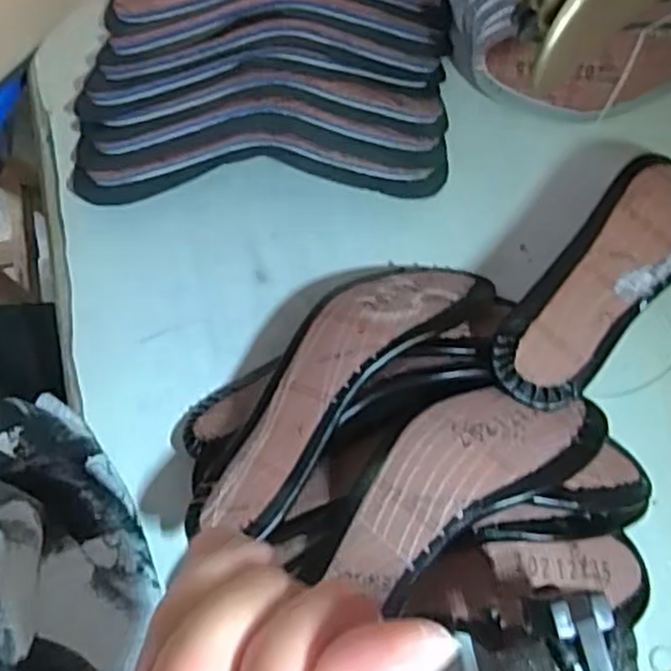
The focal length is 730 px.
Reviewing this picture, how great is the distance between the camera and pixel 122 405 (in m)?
0.433

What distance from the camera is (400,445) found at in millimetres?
350

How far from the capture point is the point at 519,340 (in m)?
0.362

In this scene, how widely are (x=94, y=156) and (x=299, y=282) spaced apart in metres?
0.151

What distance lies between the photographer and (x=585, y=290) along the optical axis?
1.215 ft

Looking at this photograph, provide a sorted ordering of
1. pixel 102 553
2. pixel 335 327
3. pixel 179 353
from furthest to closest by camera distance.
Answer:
pixel 179 353
pixel 335 327
pixel 102 553

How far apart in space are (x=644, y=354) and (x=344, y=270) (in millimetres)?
186

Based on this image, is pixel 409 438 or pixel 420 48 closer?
pixel 409 438

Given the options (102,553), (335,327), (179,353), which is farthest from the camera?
(179,353)

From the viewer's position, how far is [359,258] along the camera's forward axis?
0.454 metres

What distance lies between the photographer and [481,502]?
0.321 m

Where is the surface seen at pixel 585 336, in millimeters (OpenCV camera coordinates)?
(126, 0, 364)

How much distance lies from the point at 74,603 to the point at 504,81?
0.374 meters

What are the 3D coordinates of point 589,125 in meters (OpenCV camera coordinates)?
(0.167, -0.138, 0.470)

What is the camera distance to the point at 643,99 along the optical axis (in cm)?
46.8

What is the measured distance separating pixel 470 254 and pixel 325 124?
120 millimetres

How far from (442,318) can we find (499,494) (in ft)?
0.329

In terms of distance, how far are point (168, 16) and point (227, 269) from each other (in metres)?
0.177

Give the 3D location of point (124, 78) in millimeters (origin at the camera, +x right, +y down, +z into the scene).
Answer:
(-136, -166, 465)

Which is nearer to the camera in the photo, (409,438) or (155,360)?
(409,438)

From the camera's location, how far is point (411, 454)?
346 mm

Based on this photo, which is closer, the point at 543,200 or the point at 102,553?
the point at 102,553

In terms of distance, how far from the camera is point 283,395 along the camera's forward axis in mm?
381
